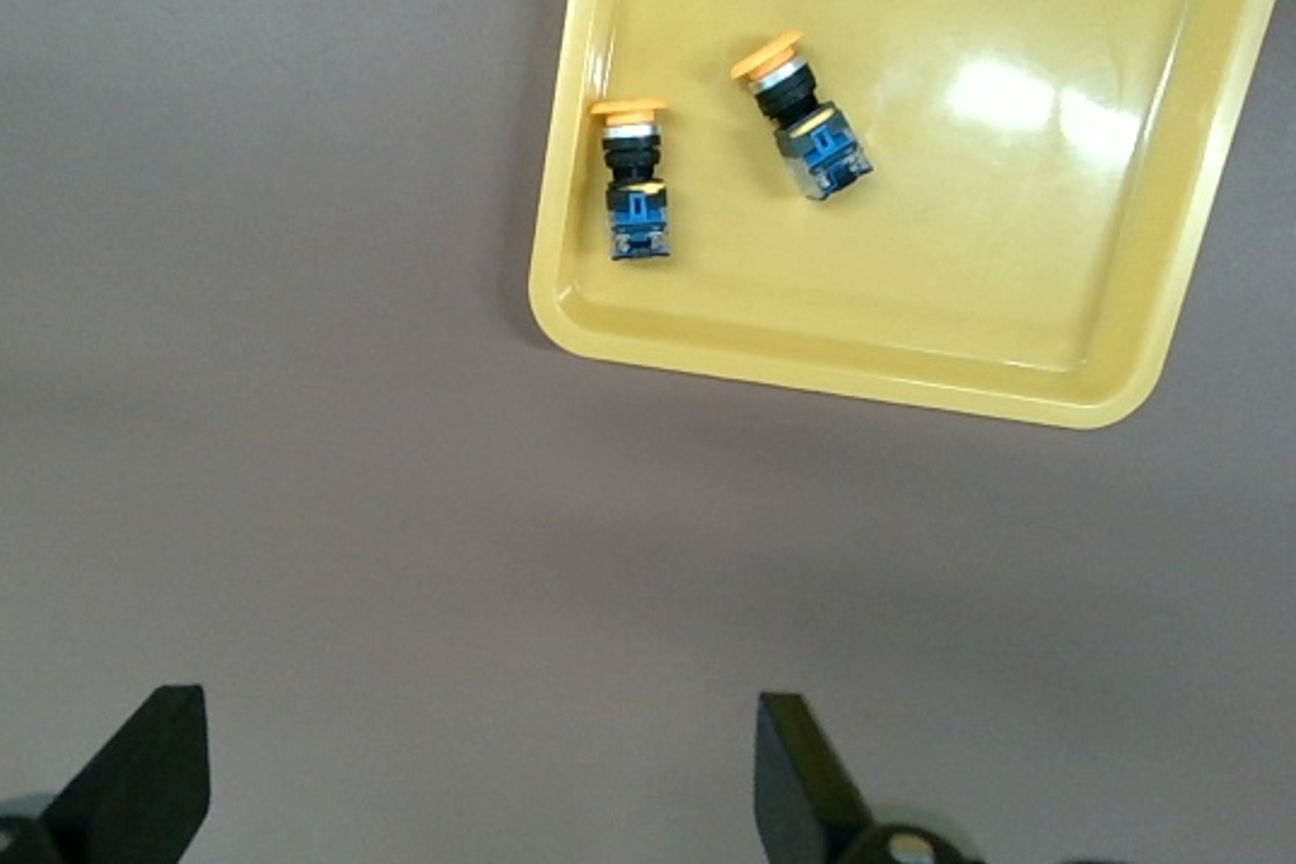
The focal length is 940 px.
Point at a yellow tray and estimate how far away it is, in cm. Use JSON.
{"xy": [1031, 30], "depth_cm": 47.2}
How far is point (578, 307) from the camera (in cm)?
49.6
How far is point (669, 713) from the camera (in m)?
0.56
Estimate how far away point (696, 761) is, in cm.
56.2
